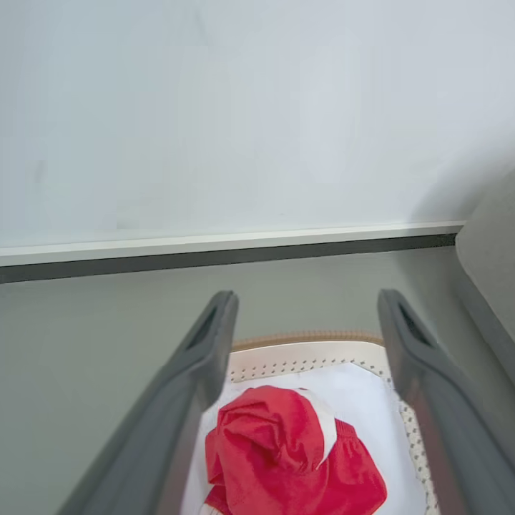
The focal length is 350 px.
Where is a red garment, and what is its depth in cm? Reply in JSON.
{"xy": [266, 445], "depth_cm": 29.5}
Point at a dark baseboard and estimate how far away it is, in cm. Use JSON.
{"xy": [314, 251], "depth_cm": 68.9}
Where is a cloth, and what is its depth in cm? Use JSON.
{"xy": [355, 392], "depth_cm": 44.6}
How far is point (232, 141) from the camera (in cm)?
46.9
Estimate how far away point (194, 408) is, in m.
0.07
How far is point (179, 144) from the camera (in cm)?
45.2
